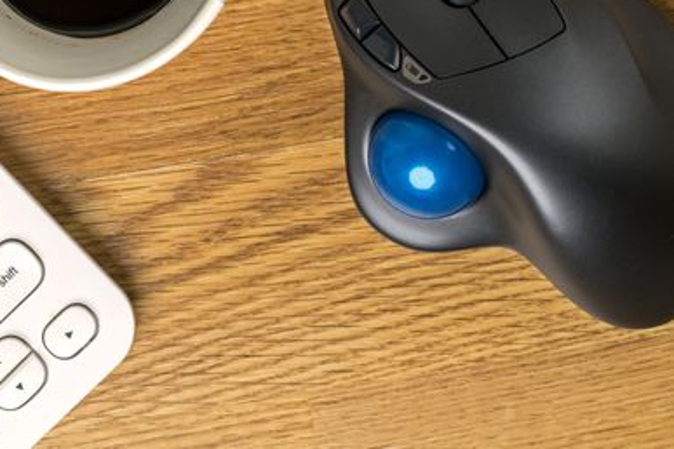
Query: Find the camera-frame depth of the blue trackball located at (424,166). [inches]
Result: 19.5 inches.
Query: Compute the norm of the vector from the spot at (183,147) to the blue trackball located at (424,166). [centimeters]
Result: 6.9 centimeters.
